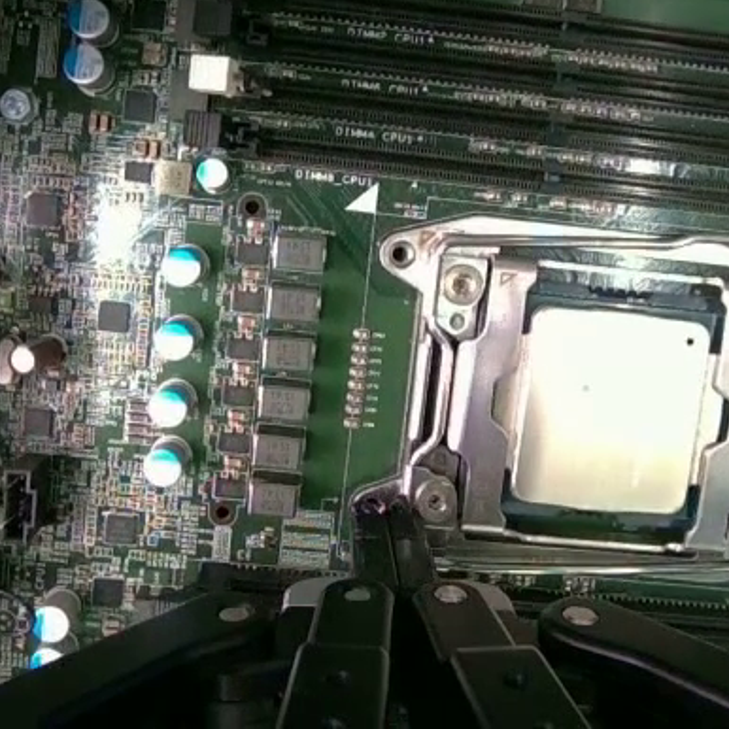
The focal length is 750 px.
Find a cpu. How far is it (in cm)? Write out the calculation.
Position in the image: (618, 410)
Edges: (608, 510), (625, 312)
Size in pixels = √((625 - 608)² + (510 - 312)²) = 199 px
Physical size ≈ 4.3 cm
Distance = focal length × physical size / size in pixels = 750 × 4.3 / 199 = 16.2 cm
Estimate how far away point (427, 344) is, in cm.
15.9
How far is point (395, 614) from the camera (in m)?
0.117
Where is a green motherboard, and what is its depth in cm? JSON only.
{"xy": [312, 314], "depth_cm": 15.4}
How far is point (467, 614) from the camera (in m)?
0.107
